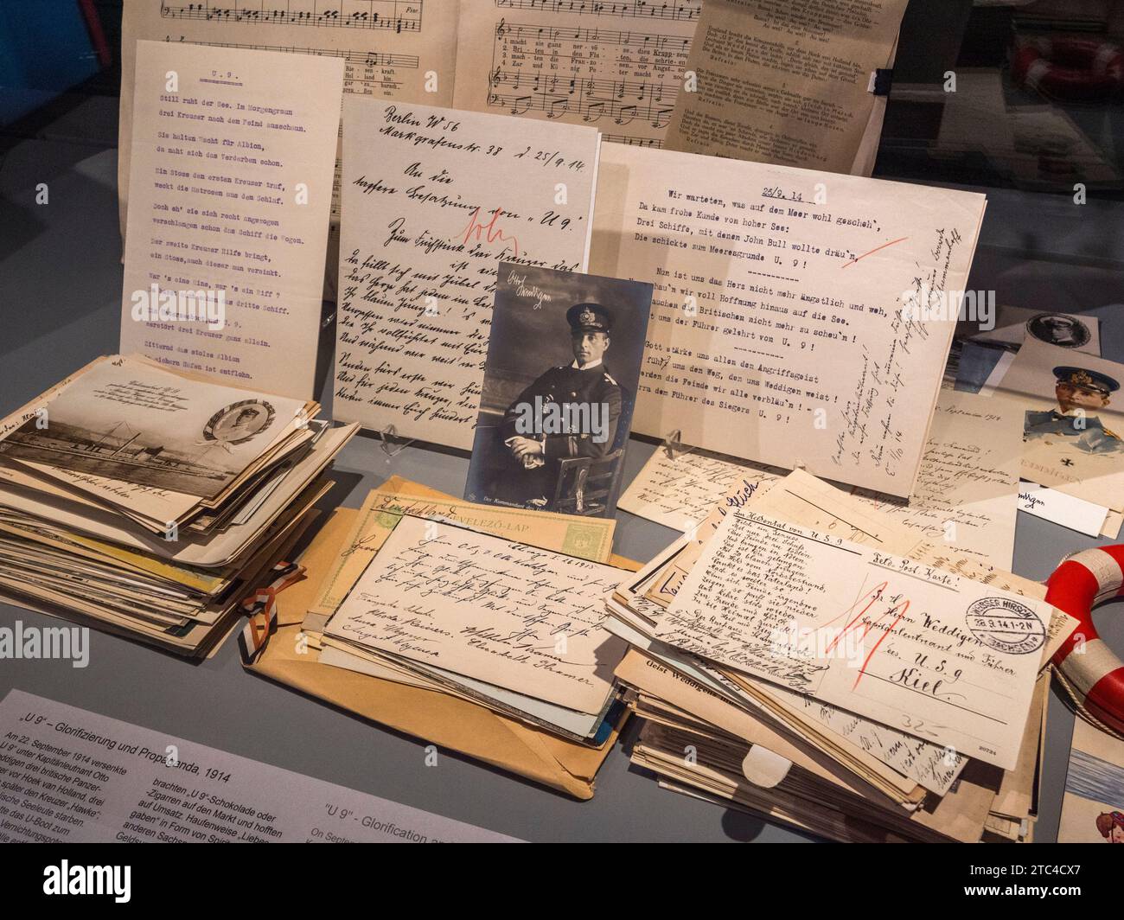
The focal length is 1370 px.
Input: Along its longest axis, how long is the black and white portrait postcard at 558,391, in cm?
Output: The estimate for the length of the black and white portrait postcard at 558,391 is 11.6 centimetres.
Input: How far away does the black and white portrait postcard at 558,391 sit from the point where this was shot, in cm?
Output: From the lens, the black and white portrait postcard at 558,391 is about 66.9 centimetres away.
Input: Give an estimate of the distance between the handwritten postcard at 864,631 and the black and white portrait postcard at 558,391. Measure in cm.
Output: The direct distance between the handwritten postcard at 864,631 and the black and white portrait postcard at 558,391 works out to 20.3 centimetres.
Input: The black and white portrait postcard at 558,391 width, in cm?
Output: In reality, the black and white portrait postcard at 558,391 is 7.3 centimetres wide.
